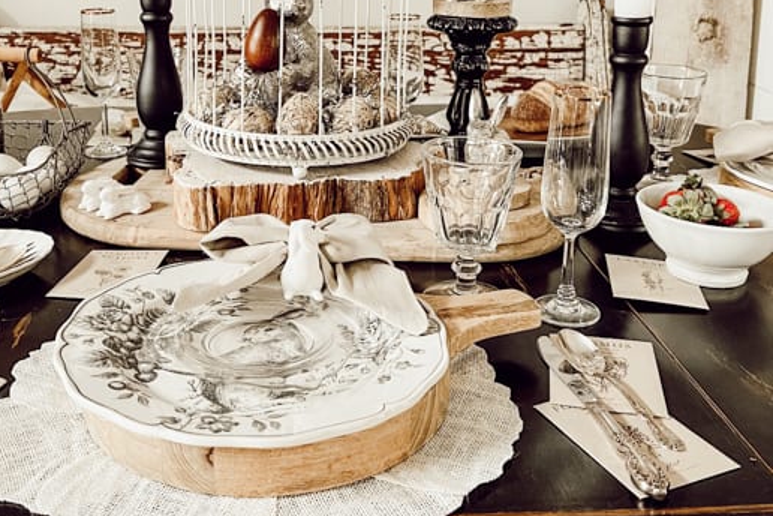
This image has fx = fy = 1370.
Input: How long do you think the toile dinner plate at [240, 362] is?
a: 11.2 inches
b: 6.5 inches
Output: a
